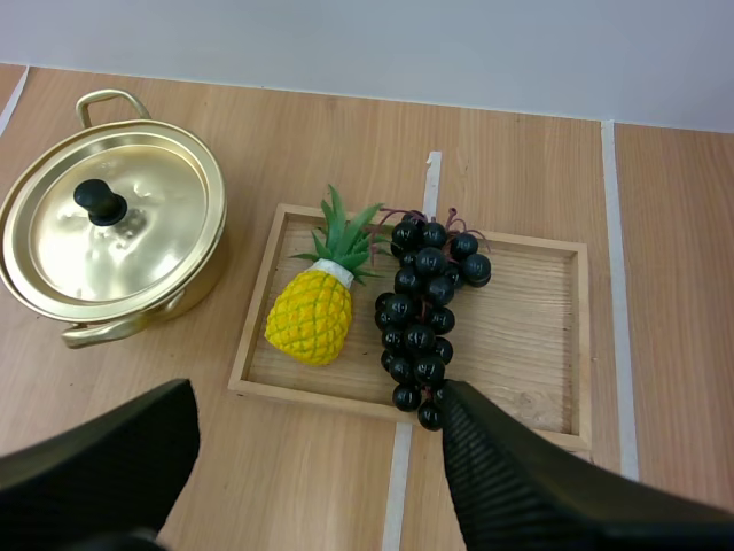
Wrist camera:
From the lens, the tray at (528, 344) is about 0.347 metres away.
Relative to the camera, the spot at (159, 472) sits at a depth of 0.098 metres.
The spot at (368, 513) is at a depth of 0.314 metres.
